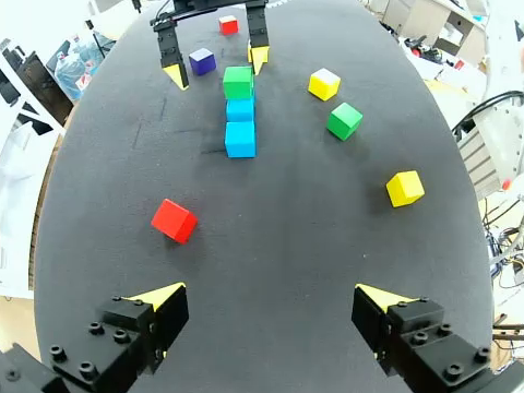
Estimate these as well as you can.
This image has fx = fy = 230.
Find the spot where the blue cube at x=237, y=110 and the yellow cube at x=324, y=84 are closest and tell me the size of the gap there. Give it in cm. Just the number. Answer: 8.7
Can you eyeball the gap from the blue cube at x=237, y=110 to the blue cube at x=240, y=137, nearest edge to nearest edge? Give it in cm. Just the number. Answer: 1.3
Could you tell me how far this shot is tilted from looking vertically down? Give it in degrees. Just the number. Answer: 22
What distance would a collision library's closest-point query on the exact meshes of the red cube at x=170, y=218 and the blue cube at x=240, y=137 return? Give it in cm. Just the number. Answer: 7.6
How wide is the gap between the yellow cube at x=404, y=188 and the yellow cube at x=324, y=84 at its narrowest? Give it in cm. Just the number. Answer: 13.8
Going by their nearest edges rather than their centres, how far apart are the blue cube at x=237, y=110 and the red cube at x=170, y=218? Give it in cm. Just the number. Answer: 11.4
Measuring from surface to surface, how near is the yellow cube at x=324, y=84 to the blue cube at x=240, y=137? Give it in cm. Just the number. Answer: 11.1
